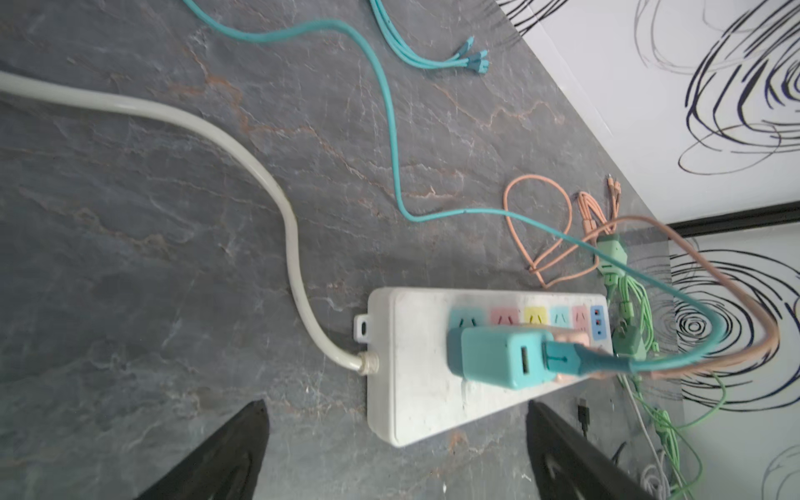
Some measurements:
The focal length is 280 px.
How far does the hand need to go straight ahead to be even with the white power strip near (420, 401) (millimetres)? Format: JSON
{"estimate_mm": 42}
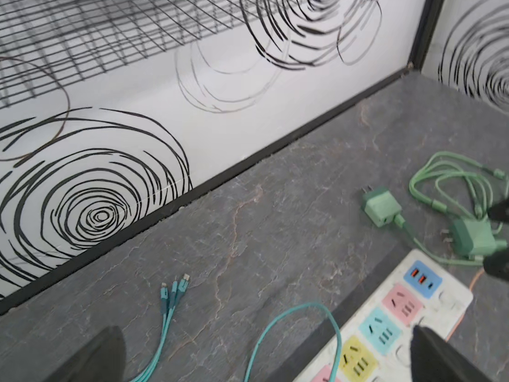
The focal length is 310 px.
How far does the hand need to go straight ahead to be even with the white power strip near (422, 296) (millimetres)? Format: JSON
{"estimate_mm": 193}
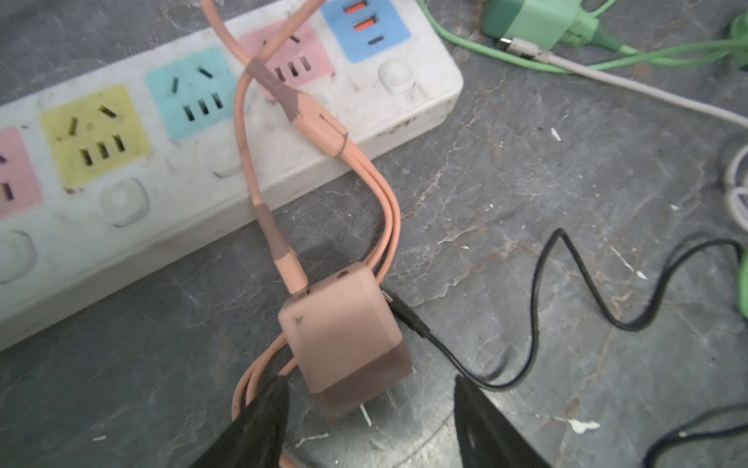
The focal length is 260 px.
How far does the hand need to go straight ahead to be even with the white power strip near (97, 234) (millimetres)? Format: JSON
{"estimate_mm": 28}
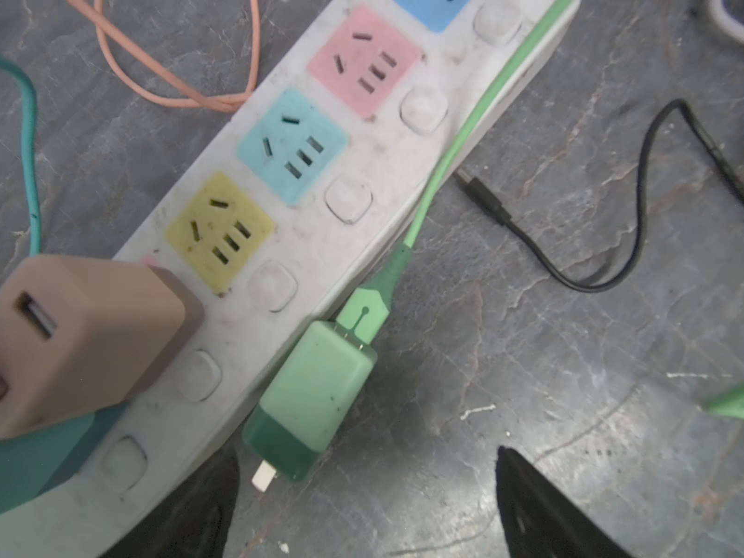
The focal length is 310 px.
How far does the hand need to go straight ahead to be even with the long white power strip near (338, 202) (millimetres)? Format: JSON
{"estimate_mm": 54}
